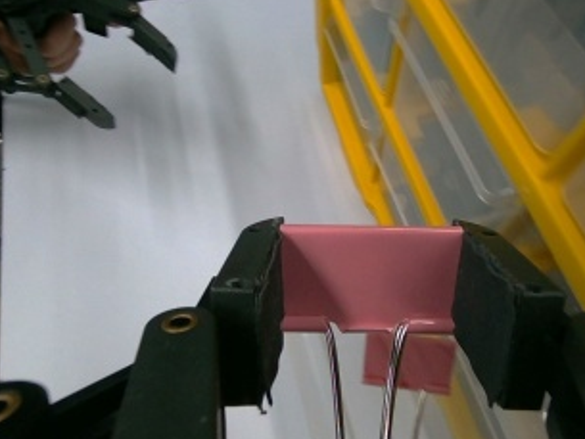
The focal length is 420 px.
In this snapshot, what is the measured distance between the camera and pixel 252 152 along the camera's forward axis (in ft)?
1.36

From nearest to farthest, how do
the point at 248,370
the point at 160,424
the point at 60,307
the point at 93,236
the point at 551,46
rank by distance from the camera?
the point at 160,424 → the point at 248,370 → the point at 551,46 → the point at 60,307 → the point at 93,236

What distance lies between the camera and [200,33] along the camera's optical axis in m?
0.49

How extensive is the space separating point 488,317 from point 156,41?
322 mm

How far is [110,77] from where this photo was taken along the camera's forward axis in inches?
18.54

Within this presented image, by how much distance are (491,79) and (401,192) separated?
0.12 meters

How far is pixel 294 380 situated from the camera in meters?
0.32

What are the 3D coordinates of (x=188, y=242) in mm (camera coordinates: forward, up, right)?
(376, -20, -90)

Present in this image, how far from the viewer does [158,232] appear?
1.255ft

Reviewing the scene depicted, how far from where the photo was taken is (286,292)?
0.10 m

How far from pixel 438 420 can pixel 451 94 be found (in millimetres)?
236

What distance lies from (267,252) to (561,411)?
5.7 centimetres

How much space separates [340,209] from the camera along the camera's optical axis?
37.9cm

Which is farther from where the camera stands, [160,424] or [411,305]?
[411,305]

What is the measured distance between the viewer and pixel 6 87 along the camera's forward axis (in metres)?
0.29

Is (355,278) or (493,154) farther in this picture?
(493,154)

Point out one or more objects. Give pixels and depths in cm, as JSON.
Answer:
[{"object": "pink binder clip", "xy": [365, 277], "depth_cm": 9.2}]

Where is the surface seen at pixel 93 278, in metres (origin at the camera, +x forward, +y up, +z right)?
(0.366, -0.050, -0.167)
